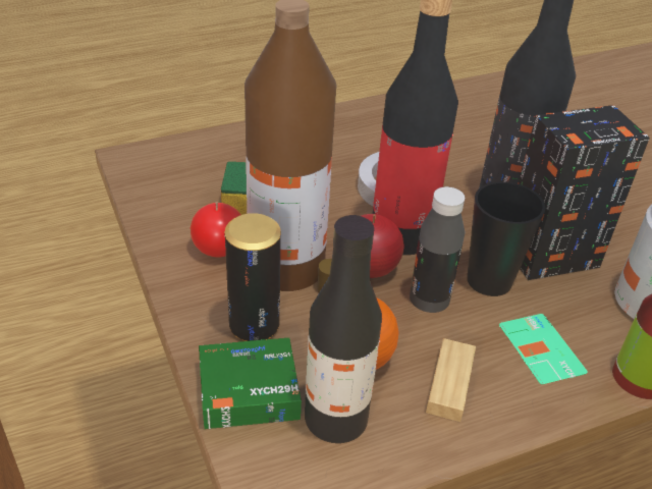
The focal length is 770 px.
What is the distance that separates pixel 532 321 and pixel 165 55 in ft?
7.280

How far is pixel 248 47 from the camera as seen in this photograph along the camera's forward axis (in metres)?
2.833

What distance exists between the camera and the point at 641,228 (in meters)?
0.810

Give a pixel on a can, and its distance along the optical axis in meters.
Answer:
(253, 276), 0.728 meters

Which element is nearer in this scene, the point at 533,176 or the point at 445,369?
the point at 445,369

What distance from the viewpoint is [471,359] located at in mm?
767

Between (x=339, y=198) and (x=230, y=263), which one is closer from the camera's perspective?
(x=230, y=263)

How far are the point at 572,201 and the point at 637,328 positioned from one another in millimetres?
154

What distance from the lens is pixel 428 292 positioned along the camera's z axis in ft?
2.696

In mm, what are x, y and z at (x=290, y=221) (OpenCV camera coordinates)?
(-36, -23, 788)

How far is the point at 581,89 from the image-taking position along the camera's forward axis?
1229mm

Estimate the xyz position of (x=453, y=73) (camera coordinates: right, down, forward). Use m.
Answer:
(0.449, -0.601, 2.742)

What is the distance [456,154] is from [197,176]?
0.358 metres

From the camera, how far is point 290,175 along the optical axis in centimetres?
75.0

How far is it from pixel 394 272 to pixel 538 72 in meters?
0.267

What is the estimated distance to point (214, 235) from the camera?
0.850m

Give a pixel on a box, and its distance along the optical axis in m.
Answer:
(579, 185), 0.809 m

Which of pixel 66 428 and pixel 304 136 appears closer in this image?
pixel 304 136

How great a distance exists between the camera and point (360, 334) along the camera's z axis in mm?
616
